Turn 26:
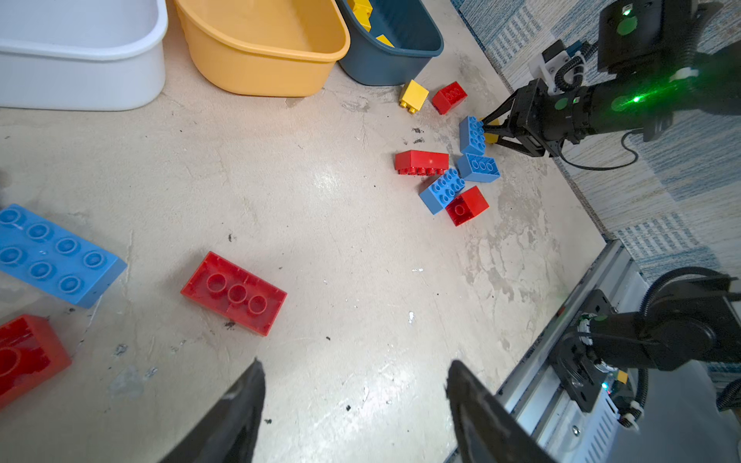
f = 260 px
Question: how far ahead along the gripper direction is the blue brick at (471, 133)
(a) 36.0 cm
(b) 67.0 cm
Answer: (a)

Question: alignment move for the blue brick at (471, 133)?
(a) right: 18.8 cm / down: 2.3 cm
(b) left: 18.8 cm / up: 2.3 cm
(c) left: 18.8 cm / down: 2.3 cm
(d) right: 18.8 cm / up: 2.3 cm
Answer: (d)

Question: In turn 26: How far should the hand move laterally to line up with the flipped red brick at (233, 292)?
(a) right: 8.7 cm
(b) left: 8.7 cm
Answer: (b)

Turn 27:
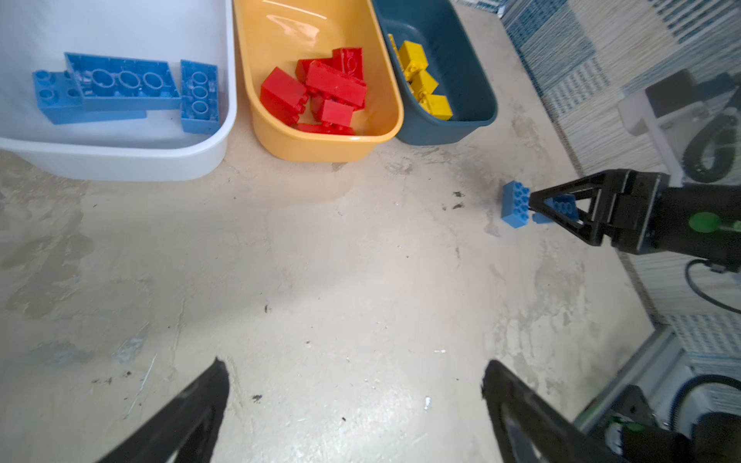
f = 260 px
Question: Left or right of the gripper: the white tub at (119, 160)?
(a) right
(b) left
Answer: (b)

